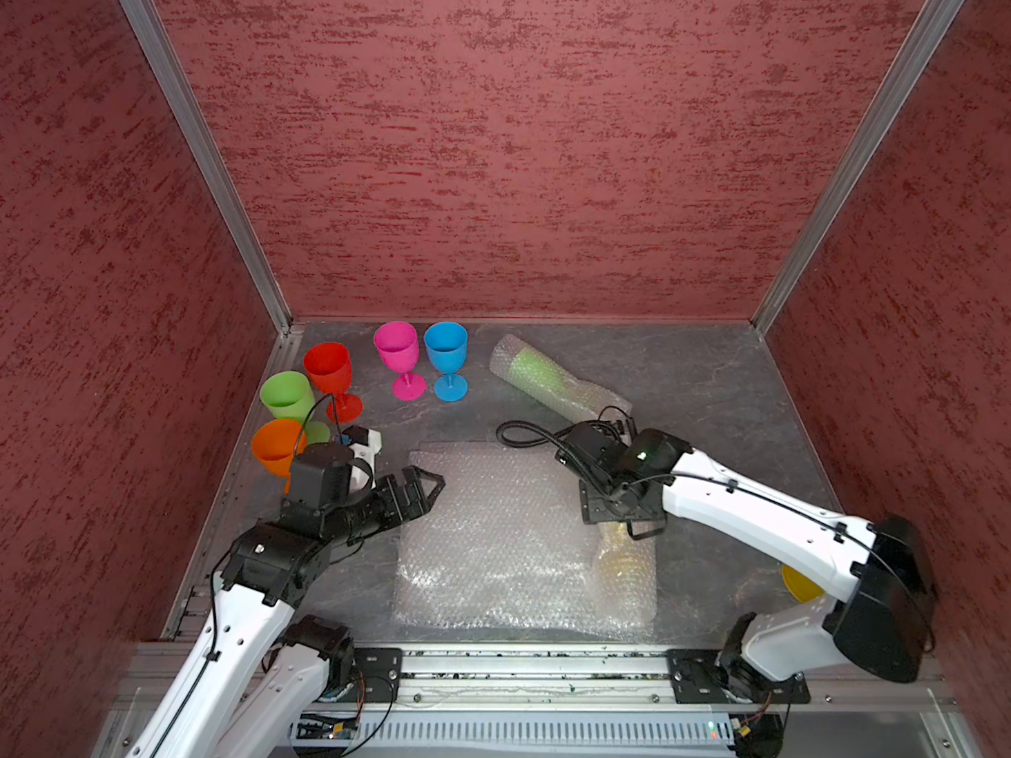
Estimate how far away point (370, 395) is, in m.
1.097
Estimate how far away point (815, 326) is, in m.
1.073
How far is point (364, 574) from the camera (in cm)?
85.9
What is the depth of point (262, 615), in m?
0.469
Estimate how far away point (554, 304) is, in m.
1.219
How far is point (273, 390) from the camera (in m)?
0.921
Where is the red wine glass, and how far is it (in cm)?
(329, 369), 92.6 cm
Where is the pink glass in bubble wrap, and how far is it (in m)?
(398, 344), 0.991 m
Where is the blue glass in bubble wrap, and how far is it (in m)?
(447, 342), 0.997 m
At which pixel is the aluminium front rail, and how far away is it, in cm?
(475, 674), 77.3 cm
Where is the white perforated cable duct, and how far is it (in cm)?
(708, 727), 72.0 cm
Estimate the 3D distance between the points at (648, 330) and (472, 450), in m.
0.554
